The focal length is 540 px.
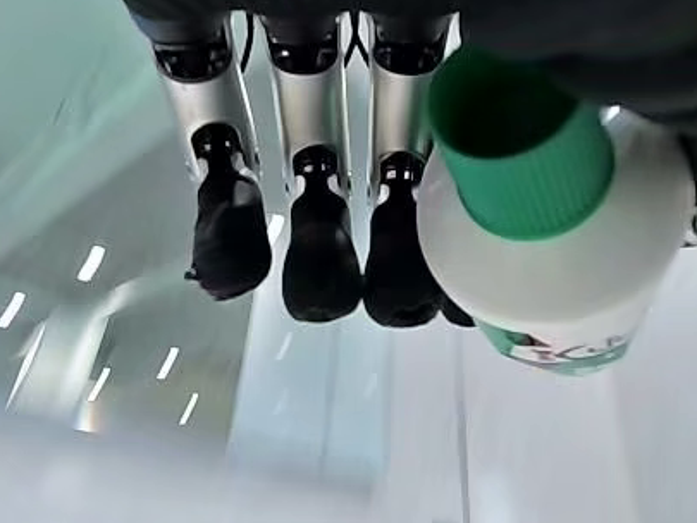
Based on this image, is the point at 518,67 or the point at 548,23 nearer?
the point at 548,23

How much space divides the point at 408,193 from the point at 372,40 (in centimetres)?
3.8

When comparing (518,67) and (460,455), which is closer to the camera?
(518,67)

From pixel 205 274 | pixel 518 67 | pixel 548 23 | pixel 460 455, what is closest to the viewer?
pixel 548 23

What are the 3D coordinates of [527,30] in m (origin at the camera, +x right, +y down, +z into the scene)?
(0.019, -0.024, 0.055)

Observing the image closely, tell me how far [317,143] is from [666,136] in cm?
8.1

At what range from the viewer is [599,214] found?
8.4 cm

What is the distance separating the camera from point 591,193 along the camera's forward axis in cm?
8.2

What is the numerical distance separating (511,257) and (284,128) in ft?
0.242

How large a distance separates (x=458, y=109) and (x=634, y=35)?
0.033 m

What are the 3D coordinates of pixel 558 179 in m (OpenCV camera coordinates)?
(0.031, -0.012, 0.079)

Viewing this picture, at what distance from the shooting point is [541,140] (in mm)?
77

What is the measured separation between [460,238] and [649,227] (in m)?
0.031

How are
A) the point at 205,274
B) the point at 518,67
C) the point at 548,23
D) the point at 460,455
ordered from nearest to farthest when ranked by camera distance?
the point at 548,23
the point at 518,67
the point at 205,274
the point at 460,455

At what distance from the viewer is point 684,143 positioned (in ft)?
0.276

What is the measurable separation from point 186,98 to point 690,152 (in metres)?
0.099

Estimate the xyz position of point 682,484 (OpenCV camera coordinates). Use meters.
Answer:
(0.651, 0.434, 1.040)

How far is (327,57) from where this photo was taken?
117 mm

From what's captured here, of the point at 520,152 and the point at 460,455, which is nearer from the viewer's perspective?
the point at 520,152

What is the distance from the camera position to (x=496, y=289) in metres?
0.093

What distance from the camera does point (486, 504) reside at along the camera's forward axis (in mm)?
838

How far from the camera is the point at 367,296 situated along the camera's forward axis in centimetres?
12.8

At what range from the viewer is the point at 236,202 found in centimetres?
12.2
